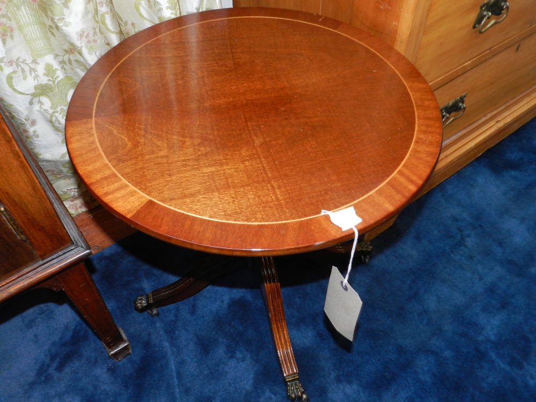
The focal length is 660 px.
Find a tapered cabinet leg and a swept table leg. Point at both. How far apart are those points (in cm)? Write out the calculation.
Tapered cabinet leg: at (93, 310), depth ≈ 101.7 cm
Swept table leg: at (186, 284), depth ≈ 118.2 cm
Gap across the image ≈ 12.4 cm
Depth gap = 118.2 − 101.7 = 16.5 cm
Distance = √(gap across the image² + depth gap²) = √(12.4² + 16.5²) = 20.6 cm
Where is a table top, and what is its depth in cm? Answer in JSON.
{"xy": [253, 131], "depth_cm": 89.1}
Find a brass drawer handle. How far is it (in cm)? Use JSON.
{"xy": [452, 109], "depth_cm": 125.5}
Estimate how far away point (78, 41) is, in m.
1.075
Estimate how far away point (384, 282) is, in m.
1.240
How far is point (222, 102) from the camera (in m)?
0.929
